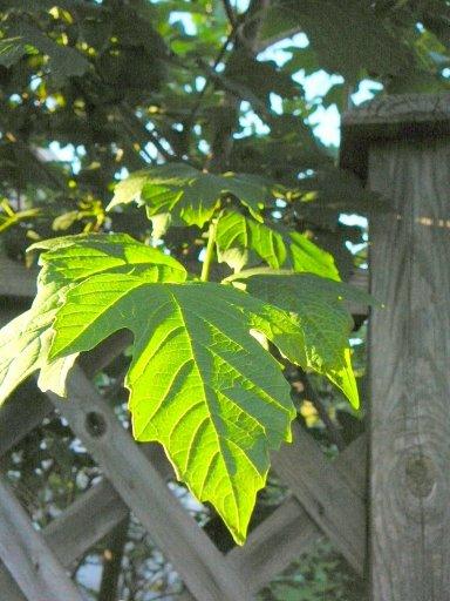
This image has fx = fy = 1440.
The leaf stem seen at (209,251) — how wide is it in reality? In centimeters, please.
0.4 cm
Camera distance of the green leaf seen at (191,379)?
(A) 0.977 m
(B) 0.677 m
(B) 0.677 m
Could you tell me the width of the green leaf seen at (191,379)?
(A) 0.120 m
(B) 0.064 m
(A) 0.120 m
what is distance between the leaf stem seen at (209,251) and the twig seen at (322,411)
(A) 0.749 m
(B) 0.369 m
(B) 0.369 m
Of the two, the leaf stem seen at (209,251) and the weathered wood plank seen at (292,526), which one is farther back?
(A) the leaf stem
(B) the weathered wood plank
(B) the weathered wood plank
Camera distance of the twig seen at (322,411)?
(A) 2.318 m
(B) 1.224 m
(B) 1.224 m
